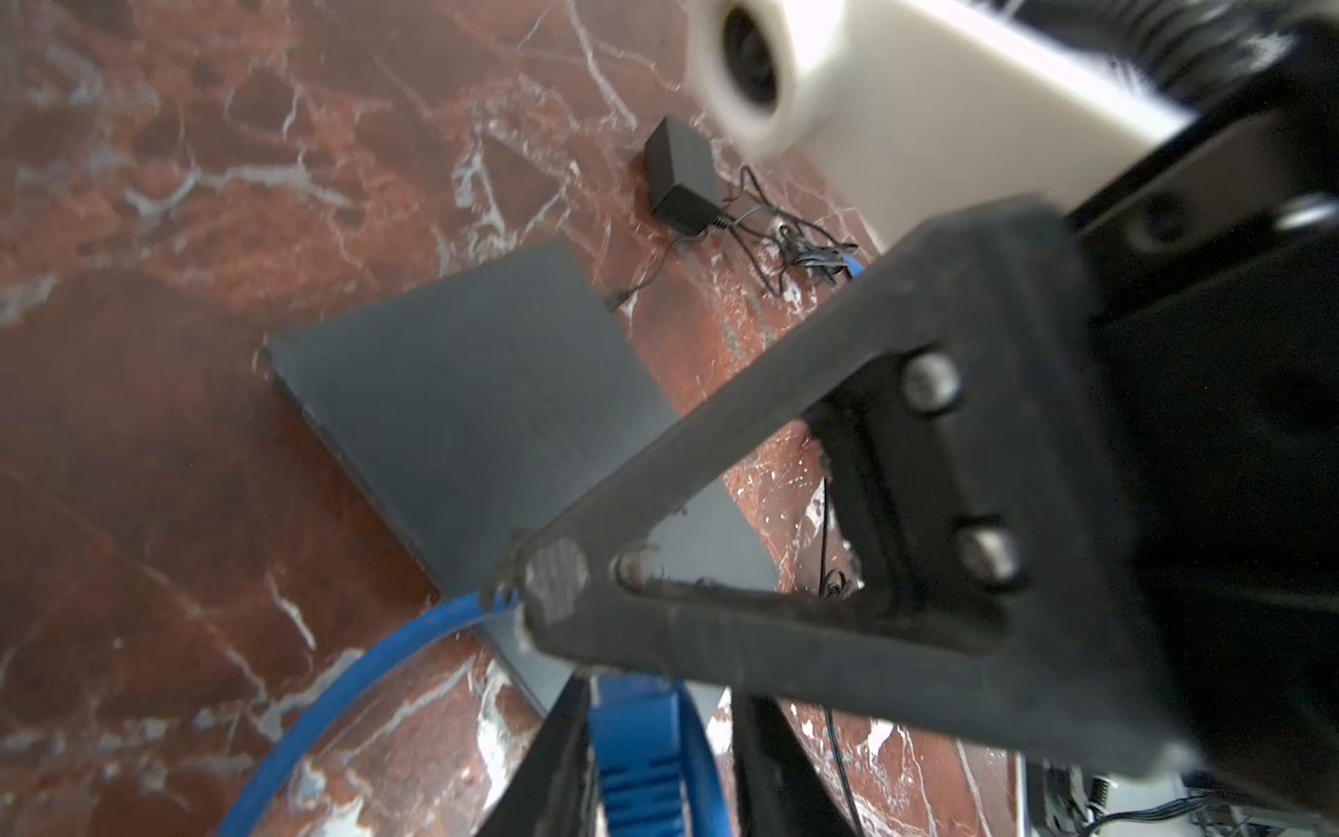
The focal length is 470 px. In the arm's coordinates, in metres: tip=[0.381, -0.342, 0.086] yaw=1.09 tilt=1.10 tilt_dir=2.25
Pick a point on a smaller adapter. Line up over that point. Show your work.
Smaller adapter: pixel (681, 172)
Spot straight below the gripper: (662, 689)
Error right in the image ≈ 0.045 m
Error up in the image ≈ 0.228 m
Image right, in the arm's axes = (cos(yaw), sin(yaw)) = (cos(1.09), sin(1.09)) = (0.462, 0.887)
Image up, in the arm's axes = (-sin(yaw), cos(yaw)) = (-0.887, 0.462)
Move = error right · image right + error up · image up = 0.045 · (0.462, 0.887) + 0.228 · (-0.887, 0.462) = (-0.181, 0.145) m
Goal = tip + move = (0.381, -0.342) + (-0.181, 0.145) = (0.200, -0.197) m
Distance to move = √((-0.181)² + 0.145²) = 0.232 m
Lined up before the move (within 0.02 m)? 0.232 ≥ 0.02, so no
